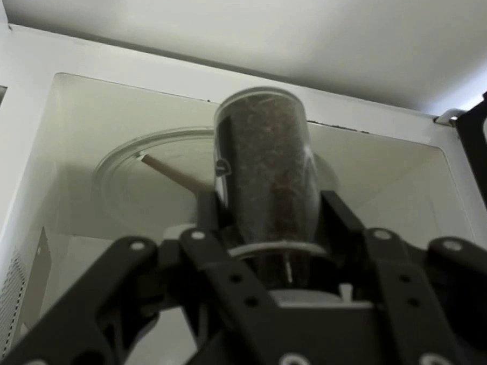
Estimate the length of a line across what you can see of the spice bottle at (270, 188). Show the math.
Physical size: about 3.9 cm
Opposite edges: (217, 194), (317, 184)
Apparent size = sqrt((317 - 217)^2 + (194 - 184)^2) = 100 px
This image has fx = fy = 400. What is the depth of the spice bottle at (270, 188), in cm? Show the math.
Depth = focal length * physical size / apparent size = 400 * 3.9 / 100 = 15.6 cm
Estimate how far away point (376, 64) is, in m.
0.36
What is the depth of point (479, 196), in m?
0.35
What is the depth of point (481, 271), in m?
0.10
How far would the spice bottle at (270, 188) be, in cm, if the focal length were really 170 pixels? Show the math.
Depth = focal length * physical size / apparent size = 170 * 3.9 / 100 = 6.6 cm
